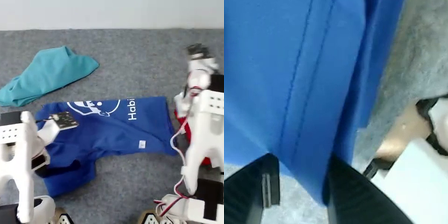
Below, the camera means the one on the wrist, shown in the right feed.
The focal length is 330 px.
Which one is deeper in the image, the spot at pixel (x=351, y=196) or the spot at pixel (x=266, y=112)?
[A] the spot at pixel (x=266, y=112)
[B] the spot at pixel (x=351, y=196)
[A] the spot at pixel (x=266, y=112)
For this image, determine the depth of the spot at pixel (x=405, y=113).
[A] 0.20 m
[B] 0.62 m
[C] 0.12 m
[D] 0.35 m
[A] 0.20 m
depth of the spot at pixel (x=423, y=79)
[A] 0.19 m
[B] 0.37 m
[C] 1.43 m
[D] 0.73 m
[A] 0.19 m
Find the depth of the spot at pixel (x=326, y=46).
[A] 0.24 m
[B] 0.15 m
[C] 0.09 m
[D] 0.39 m
[B] 0.15 m
